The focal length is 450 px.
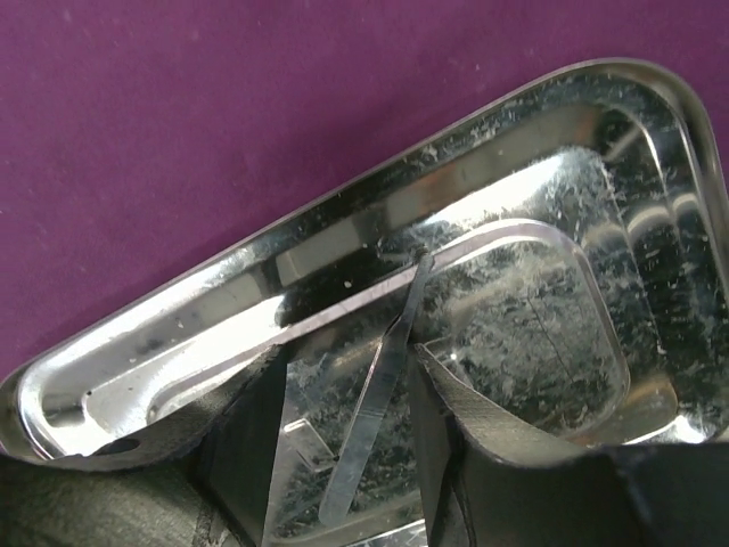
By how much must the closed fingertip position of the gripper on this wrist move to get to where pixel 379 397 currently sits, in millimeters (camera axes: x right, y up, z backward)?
(11, -19, -12)

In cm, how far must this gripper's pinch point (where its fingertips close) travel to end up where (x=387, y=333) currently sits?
1.5

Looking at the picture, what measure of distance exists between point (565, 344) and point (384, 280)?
6.6 cm

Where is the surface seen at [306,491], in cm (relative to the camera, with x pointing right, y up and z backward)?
(-2.7, -8.8, -18.1)

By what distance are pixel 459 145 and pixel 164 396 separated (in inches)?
5.28

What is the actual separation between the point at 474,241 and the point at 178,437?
96 millimetres

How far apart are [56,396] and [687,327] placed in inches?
8.76

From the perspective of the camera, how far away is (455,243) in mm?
136

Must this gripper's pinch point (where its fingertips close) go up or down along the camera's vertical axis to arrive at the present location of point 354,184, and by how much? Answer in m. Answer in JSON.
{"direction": "up", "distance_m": 0.051}

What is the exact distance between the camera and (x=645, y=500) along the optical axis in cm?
3.2

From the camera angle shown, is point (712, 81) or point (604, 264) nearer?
point (712, 81)

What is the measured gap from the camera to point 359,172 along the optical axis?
0.127 meters

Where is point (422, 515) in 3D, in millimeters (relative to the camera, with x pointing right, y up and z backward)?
(21, -100, -186)

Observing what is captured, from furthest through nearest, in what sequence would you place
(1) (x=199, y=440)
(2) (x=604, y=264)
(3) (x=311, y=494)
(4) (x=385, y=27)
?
1. (3) (x=311, y=494)
2. (2) (x=604, y=264)
3. (4) (x=385, y=27)
4. (1) (x=199, y=440)

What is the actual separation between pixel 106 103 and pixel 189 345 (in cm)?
7.9

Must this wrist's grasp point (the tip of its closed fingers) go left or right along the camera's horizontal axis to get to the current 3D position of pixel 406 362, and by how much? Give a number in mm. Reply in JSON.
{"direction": "right", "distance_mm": 20}

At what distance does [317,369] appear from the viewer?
0.512 feet

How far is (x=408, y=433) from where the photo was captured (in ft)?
0.548

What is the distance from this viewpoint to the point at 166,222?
0.133 meters

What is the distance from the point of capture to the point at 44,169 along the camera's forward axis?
0.127 meters

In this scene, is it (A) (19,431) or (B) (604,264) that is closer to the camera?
(B) (604,264)

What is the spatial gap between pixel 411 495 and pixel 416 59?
0.160 metres

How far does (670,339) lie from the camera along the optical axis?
0.149m

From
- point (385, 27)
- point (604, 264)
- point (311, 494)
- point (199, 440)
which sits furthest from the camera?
point (311, 494)

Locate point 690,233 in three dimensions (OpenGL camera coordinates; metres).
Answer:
(0.095, 0.013, -0.131)

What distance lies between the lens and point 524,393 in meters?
0.159

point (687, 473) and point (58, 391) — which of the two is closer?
point (687, 473)
